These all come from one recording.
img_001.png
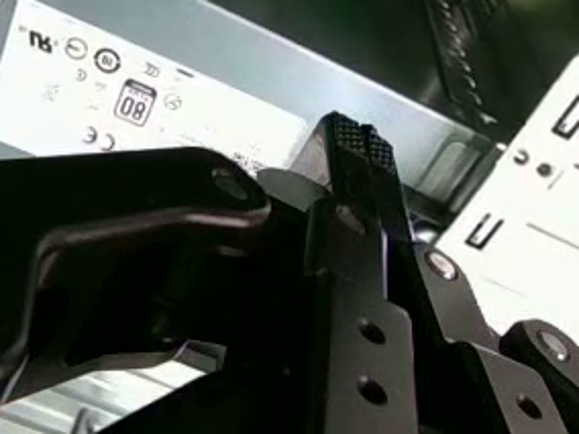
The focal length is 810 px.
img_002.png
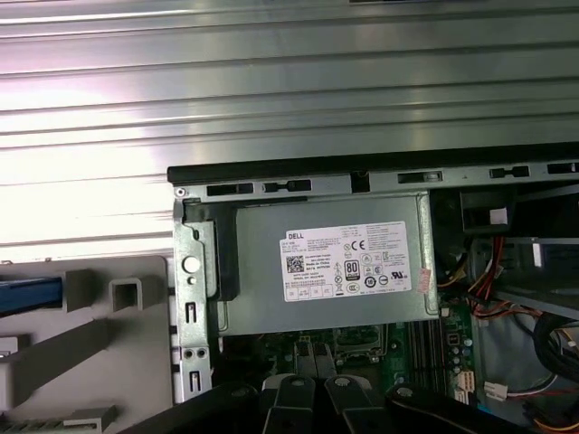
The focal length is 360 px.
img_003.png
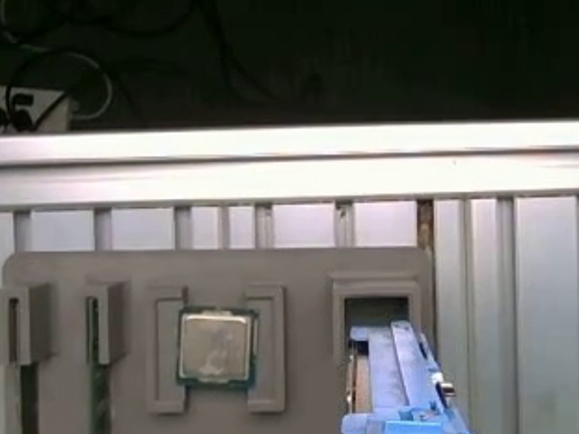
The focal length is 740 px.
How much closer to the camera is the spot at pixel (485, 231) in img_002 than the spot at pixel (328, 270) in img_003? 13.3 centimeters.
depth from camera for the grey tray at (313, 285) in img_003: 35.5 centimeters.
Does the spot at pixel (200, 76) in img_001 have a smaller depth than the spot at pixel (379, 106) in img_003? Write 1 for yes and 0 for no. 1
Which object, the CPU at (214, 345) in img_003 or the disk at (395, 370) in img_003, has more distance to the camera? The CPU.
